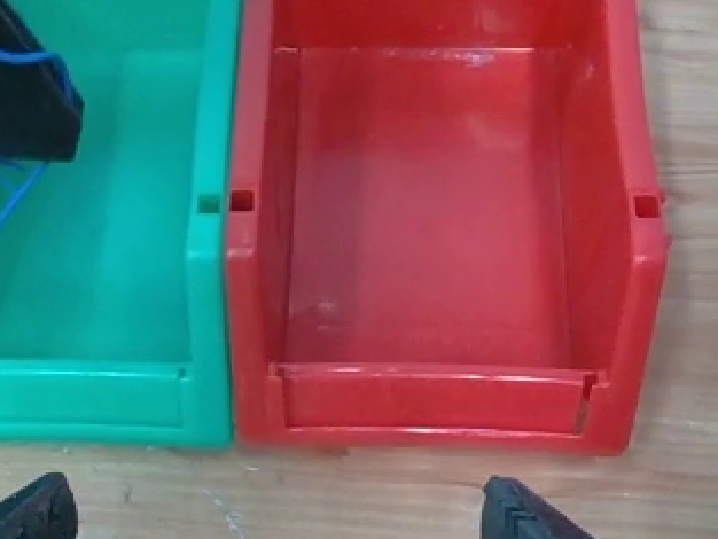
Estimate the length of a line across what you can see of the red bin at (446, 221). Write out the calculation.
True size ≈ 12.0 cm
Edge pixels: (231, 151), (655, 164)
Size in the image = √((655 − 231)² + (164 − 151)²) = 424 px
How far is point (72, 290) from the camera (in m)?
0.359
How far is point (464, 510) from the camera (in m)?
0.326
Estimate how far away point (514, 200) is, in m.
0.360
